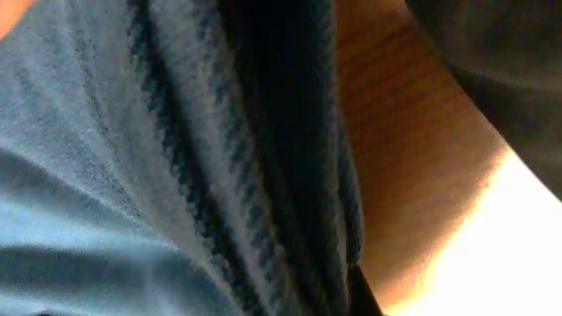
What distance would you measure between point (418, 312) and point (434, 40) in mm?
109

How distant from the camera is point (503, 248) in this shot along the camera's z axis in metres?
0.127

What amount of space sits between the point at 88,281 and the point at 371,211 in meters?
0.138

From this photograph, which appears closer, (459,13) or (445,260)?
(459,13)

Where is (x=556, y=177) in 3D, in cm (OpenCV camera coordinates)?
(7.0, 0.5, 10.0)

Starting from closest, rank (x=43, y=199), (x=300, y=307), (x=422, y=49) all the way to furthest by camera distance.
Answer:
(x=300, y=307)
(x=422, y=49)
(x=43, y=199)

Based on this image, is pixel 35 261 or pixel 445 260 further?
pixel 35 261

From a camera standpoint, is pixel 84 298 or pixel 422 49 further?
pixel 84 298

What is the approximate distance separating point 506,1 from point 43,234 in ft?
0.680

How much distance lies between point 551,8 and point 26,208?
0.206 m

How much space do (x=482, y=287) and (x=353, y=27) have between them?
0.099 metres

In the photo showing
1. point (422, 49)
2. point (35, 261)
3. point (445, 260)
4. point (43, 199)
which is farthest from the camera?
point (35, 261)

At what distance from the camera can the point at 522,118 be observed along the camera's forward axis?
0.096 metres

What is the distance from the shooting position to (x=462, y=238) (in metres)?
0.131

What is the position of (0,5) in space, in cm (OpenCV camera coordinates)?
(-9.3, -5.1, 14.6)

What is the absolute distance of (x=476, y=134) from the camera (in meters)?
0.109

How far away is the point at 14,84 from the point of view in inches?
5.91

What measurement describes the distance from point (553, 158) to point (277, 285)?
2.92 inches

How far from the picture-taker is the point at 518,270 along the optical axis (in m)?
0.129

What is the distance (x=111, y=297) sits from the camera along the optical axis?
0.642 ft

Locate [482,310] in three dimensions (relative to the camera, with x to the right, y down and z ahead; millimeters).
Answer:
(72, 54, 145)

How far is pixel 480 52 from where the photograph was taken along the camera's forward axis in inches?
3.38

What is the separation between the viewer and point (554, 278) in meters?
0.126
